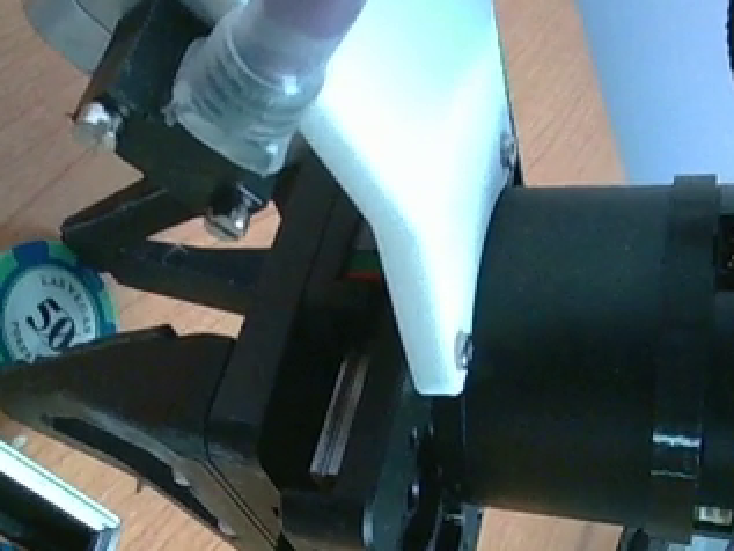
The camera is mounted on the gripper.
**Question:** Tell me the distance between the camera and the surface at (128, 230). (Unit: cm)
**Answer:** 19.7

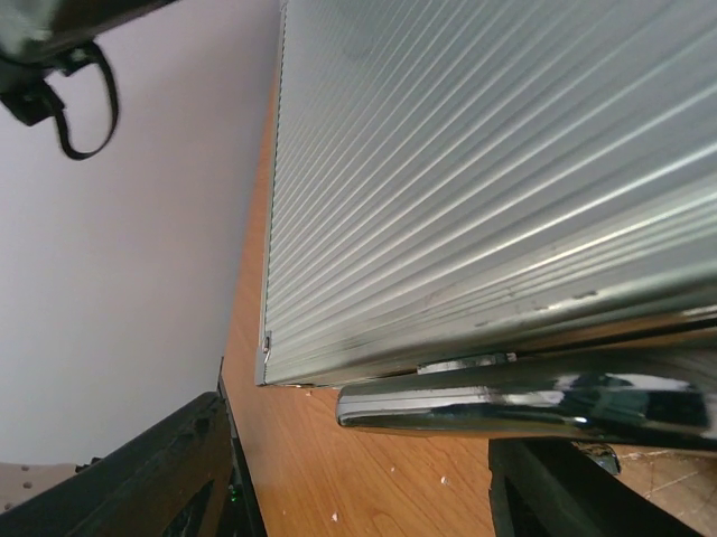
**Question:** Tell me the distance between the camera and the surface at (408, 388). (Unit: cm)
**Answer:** 7.9

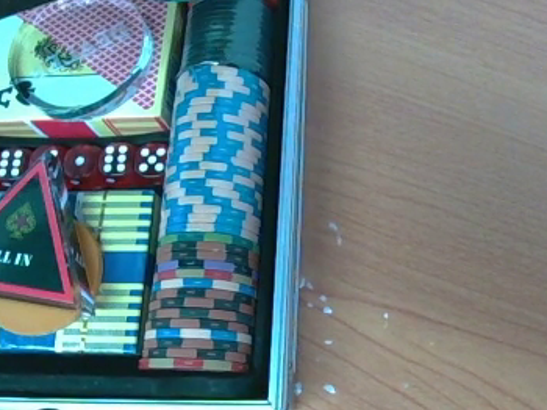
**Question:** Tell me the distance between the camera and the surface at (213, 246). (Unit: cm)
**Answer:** 22.4

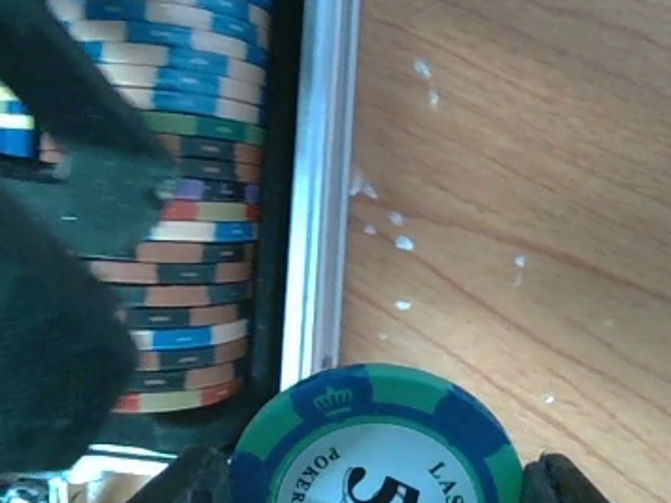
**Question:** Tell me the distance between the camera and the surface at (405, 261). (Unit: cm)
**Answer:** 15.5

